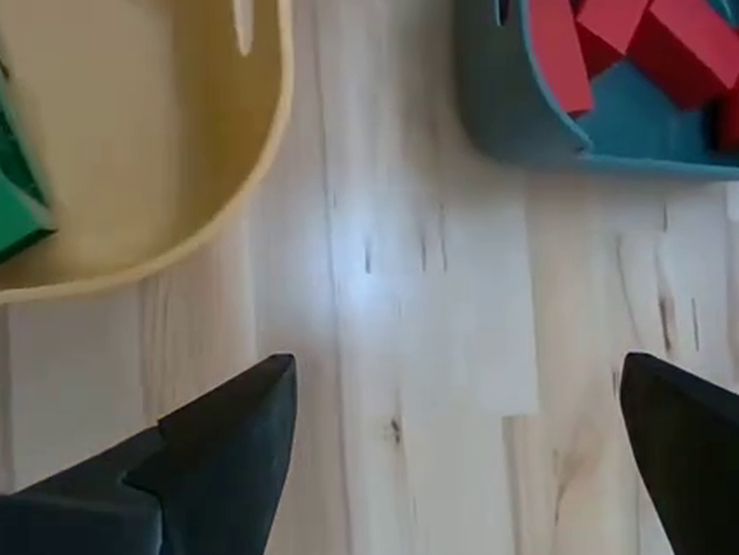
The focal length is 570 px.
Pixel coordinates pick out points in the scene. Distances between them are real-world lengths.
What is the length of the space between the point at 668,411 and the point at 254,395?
0.064 meters

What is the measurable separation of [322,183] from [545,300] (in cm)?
12.0

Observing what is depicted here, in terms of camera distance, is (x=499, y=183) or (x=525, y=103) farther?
(x=499, y=183)

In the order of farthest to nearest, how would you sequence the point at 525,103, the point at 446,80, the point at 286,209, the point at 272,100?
the point at 446,80 → the point at 286,209 → the point at 525,103 → the point at 272,100

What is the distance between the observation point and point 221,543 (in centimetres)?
7.5

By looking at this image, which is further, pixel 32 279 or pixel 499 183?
pixel 499 183

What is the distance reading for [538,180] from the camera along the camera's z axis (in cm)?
27.7

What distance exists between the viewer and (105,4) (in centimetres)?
22.7

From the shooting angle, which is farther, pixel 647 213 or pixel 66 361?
pixel 647 213

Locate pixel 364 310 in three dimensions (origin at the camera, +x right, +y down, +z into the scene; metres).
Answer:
(-0.002, 0.014, 0.248)

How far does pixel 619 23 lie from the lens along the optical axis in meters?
0.257

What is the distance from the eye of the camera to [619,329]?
283 millimetres

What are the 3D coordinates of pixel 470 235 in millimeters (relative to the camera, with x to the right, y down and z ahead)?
(48, -20, 265)

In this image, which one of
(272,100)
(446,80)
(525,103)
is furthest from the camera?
(446,80)

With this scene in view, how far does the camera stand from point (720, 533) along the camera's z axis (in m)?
0.074

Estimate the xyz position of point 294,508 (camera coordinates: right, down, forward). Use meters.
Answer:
(-0.031, 0.095, 0.233)

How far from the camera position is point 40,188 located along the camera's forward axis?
0.196 metres

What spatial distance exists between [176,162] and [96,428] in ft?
0.349

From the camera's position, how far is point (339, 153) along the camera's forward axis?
9.89 inches

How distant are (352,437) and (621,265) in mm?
163

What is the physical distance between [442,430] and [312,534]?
7.1 centimetres

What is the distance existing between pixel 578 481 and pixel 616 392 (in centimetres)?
4.8

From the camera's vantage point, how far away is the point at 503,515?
25.8 cm
